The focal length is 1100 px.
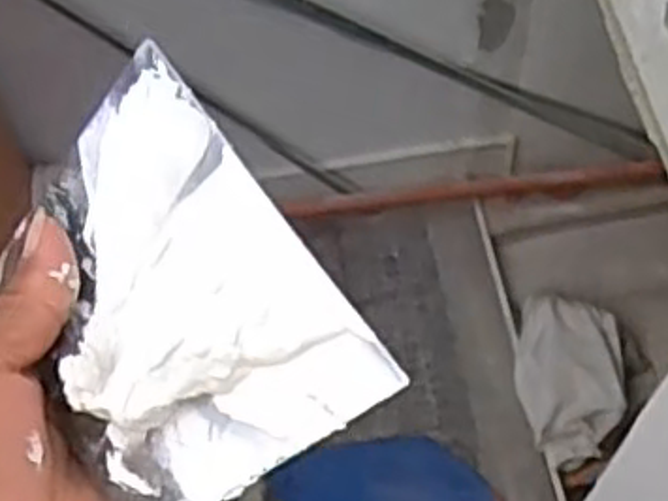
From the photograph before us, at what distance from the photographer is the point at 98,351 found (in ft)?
1.072

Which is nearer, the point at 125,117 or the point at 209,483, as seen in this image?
the point at 209,483

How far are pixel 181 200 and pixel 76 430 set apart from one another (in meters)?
0.078

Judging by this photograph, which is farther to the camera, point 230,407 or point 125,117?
point 125,117

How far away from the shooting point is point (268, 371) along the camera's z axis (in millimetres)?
316

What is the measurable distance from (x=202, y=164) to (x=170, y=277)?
0.132ft

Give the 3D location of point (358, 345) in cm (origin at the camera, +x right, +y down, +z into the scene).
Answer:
(0.7, 2.6, 30.6)

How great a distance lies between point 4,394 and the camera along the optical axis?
32.8 centimetres

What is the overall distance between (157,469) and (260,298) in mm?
62

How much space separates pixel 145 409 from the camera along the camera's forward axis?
0.321 metres

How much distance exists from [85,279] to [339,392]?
0.102 meters

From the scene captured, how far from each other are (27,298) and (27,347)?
1.5 cm

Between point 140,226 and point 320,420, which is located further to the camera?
point 140,226

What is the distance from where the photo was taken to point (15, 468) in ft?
1.049

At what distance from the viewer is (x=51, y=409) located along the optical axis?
339 mm

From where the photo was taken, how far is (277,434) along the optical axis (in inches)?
12.31

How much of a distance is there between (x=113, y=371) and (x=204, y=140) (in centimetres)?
7.8

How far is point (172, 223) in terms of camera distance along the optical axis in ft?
1.131

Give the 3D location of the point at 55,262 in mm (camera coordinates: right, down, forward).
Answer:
(-87, 4, 352)

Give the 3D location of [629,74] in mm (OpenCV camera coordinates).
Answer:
(429, -256, 1580)

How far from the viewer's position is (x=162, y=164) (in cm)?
35.7
